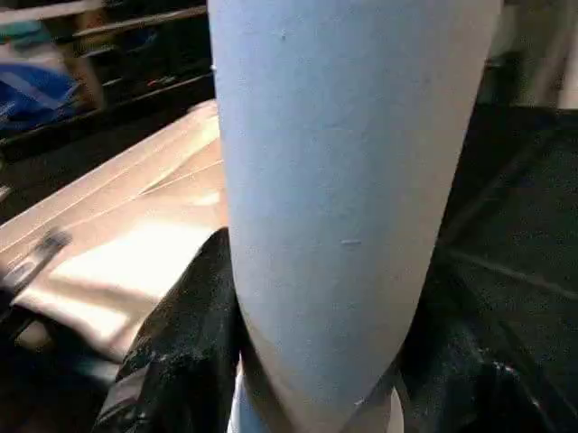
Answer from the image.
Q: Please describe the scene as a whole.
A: A pale, smooth cylindrical object fills the centre of the view, with dark, glossy gripper parts on either side of its lower end. Behind it on the left is a light, brightly lit surface, while the area on the right is mostly dark. The background is blurred, with a blue item visible towards the upper left.
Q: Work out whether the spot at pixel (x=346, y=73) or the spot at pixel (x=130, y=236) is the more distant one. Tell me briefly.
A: My answer is the spot at pixel (x=130, y=236).
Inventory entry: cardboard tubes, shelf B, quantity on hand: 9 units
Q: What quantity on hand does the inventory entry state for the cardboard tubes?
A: 9 units
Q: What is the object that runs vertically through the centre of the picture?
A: A pale, smooth cylinder.
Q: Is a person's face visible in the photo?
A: No, it is not.
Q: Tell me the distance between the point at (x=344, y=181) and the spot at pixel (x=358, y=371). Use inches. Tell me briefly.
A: Estimated: 1.6 inches.
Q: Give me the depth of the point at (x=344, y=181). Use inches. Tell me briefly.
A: It's roughly 1.9 inches from the lens.
